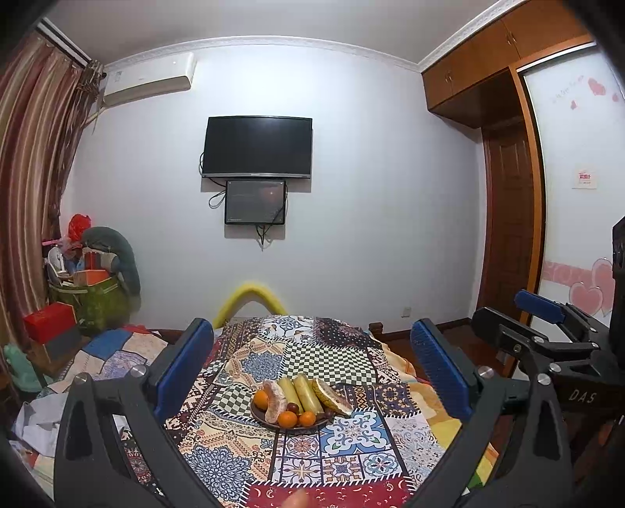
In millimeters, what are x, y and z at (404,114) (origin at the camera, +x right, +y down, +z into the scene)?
(755, -1143, 1656)

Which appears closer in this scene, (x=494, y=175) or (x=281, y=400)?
(x=281, y=400)

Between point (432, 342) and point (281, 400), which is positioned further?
point (281, 400)

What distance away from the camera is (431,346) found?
91 millimetres

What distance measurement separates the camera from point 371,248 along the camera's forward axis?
174.0 centimetres

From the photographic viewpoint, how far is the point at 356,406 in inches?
17.68

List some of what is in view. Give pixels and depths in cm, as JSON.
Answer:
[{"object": "patchwork cloth", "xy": [340, 441], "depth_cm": 34.5}, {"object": "cut rough-skinned wedge", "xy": [332, 396], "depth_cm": 43.6}, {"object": "peeled pale segment", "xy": [276, 398], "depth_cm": 41.3}, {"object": "smaller screen", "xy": [255, 202], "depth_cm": 146.9}, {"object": "plate", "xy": [299, 430], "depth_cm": 38.3}, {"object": "television", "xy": [257, 146], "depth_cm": 142.0}]

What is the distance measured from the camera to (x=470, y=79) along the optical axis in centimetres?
107.8

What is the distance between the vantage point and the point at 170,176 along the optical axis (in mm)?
1398

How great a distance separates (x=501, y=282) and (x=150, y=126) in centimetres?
314.8

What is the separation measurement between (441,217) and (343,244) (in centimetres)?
93.3

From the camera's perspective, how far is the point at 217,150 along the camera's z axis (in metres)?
1.373

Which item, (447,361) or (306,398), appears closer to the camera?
(447,361)

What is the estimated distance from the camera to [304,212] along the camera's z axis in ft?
5.288

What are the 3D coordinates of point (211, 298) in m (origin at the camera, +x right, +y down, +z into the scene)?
(-0.708, 0.323, 1.556)

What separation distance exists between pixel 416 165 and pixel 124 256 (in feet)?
7.536

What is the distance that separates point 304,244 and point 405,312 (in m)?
1.048

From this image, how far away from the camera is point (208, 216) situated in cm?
149.2
